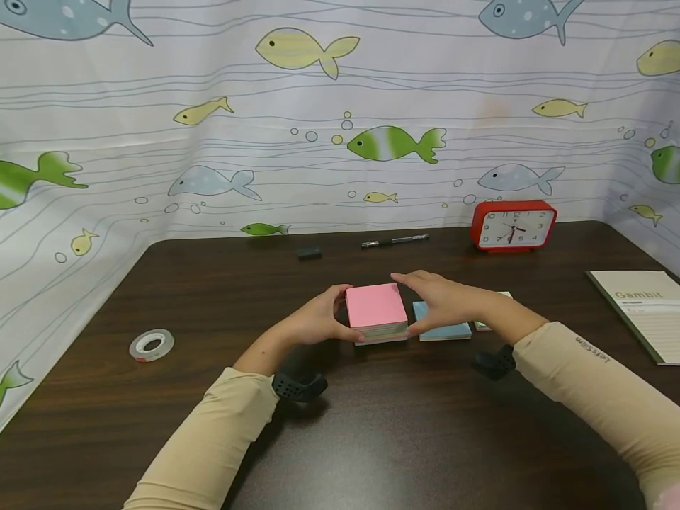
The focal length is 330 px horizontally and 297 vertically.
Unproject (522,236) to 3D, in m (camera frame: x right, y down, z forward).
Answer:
(0.363, -0.042, 0.620)

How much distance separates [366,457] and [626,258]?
2.148 ft

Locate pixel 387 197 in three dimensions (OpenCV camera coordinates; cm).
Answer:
(9.6, -13.0, 65.7)

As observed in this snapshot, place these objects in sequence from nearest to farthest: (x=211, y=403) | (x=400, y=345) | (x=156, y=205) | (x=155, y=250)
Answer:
(x=211, y=403)
(x=400, y=345)
(x=156, y=205)
(x=155, y=250)

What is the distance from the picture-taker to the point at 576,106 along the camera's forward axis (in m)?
0.523

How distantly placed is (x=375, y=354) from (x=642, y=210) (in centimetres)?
63.2

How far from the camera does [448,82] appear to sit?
493 millimetres

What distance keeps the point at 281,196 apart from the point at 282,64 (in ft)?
0.808

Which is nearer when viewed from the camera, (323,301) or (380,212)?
(323,301)

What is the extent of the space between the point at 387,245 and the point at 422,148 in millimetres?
221

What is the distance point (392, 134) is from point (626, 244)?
0.573 m

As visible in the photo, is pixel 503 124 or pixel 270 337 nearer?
pixel 270 337

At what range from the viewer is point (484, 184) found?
64.2 cm

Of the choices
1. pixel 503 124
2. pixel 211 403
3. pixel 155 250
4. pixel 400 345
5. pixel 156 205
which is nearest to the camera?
pixel 211 403

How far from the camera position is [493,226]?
23.87 inches

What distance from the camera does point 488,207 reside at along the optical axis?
1.907ft

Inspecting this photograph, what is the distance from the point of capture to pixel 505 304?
33.9 cm

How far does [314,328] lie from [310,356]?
0.307 ft

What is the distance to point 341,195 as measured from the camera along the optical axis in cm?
65.0

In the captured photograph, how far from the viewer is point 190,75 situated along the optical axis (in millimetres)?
488

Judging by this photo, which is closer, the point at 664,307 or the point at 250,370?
the point at 250,370

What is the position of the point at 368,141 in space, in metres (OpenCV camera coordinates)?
(0.050, -0.218, 0.567)

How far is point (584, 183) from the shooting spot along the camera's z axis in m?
0.637
